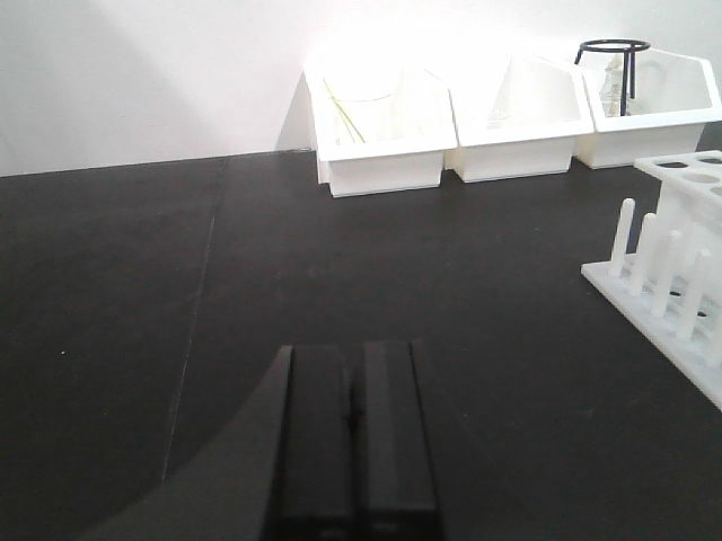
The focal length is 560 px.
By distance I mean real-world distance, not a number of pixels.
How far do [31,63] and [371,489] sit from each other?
835mm

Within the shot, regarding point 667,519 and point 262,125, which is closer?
point 667,519

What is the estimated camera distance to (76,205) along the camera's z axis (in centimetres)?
68.0

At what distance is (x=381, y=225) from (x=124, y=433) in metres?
0.321

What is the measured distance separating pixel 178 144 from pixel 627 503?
71.7 centimetres

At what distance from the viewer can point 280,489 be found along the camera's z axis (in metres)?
0.074

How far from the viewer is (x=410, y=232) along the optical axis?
0.555 m

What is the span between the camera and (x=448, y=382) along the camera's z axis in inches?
14.15

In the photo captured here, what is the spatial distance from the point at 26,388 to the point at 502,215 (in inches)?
17.57

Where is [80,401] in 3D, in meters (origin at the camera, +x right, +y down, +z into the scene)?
(-0.176, 0.103, 0.368)

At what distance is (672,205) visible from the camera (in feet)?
1.288

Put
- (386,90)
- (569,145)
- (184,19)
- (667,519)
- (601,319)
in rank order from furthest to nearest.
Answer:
(386,90)
(184,19)
(569,145)
(601,319)
(667,519)

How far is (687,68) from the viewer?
0.677 m

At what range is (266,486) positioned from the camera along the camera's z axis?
6.9 cm

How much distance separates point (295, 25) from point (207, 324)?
1.592 ft

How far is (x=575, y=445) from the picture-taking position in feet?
1.013

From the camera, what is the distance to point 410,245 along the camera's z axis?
0.533 m

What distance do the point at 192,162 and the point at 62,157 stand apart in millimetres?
184

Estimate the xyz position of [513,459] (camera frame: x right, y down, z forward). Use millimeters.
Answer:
(91, 117, 304)

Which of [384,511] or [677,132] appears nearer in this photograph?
[384,511]

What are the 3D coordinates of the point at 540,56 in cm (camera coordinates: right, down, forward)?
(25.7, -25.1, 73.9)

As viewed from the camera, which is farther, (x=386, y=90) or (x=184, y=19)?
(x=386, y=90)

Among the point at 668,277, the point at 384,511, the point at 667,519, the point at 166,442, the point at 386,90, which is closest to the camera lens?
the point at 384,511
